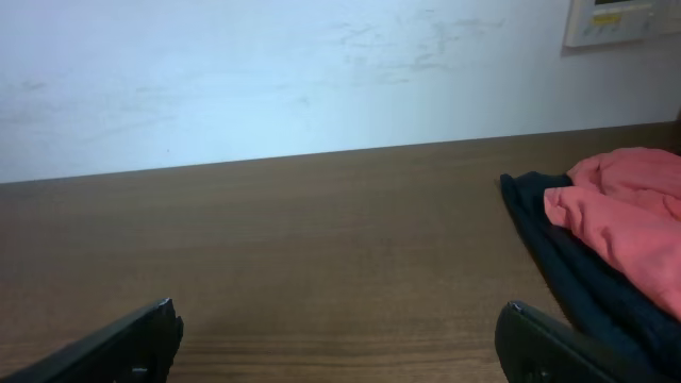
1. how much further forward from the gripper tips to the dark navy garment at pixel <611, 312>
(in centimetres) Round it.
13 cm
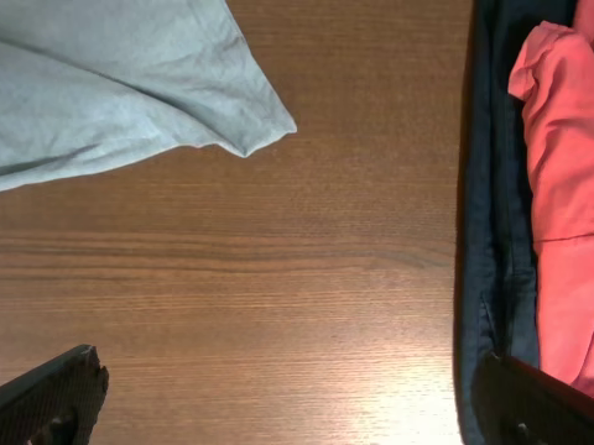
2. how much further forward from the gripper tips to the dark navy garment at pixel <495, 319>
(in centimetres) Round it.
19 cm
